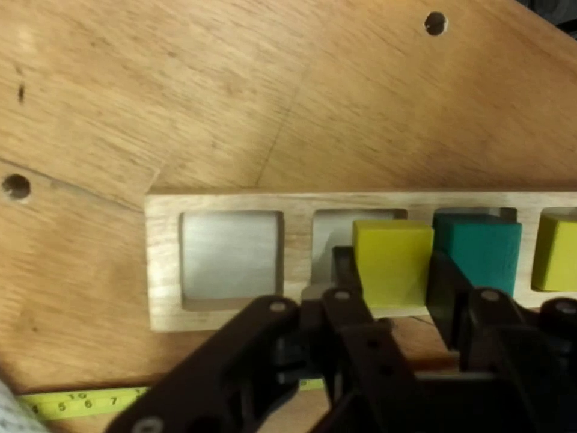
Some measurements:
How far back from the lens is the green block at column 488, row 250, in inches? 6.6
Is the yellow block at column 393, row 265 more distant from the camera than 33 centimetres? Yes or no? no
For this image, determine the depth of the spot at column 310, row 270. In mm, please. 176
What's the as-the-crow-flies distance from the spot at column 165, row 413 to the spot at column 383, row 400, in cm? 4.1
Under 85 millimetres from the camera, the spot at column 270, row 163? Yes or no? no
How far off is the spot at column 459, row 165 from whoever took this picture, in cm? 18.7
